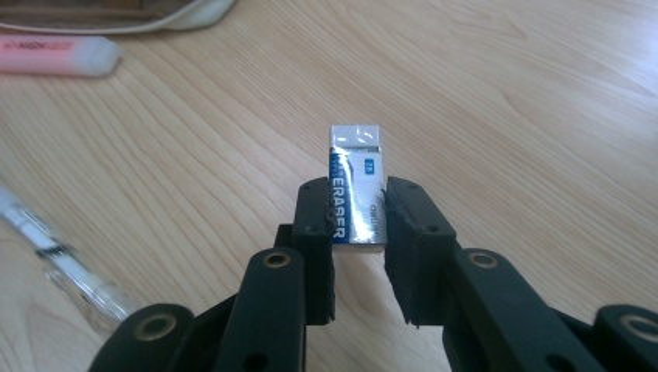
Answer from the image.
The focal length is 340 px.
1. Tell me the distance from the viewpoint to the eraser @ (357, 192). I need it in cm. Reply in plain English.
The camera sees the eraser @ (357, 192) at a depth of 9.2 cm.
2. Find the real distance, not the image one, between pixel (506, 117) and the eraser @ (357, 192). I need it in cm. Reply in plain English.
From pixel (506, 117) to the eraser @ (357, 192) it is 12.5 cm.
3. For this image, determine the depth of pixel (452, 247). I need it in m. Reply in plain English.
Seen from the camera, pixel (452, 247) lies at a depth of 0.072 m.
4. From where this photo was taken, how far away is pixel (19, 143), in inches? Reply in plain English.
Pixel (19, 143) lies at roughly 7.2 in from the camera.
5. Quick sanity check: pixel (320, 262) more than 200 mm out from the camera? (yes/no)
No.
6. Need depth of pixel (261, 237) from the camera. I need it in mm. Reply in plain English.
In camera coordinates, pixel (261, 237) has a depth of 150 mm.
